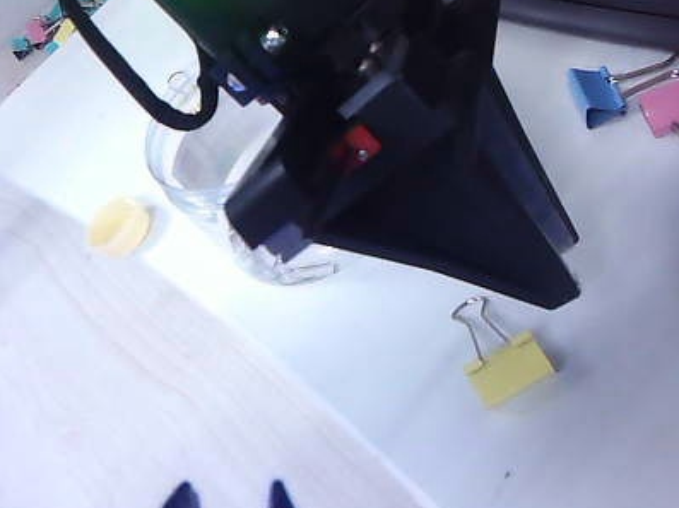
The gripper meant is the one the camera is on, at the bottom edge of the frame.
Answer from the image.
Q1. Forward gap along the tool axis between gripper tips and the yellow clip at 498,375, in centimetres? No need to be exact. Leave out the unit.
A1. 13

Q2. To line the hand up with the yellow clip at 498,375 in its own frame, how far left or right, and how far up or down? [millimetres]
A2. right 69, down 107

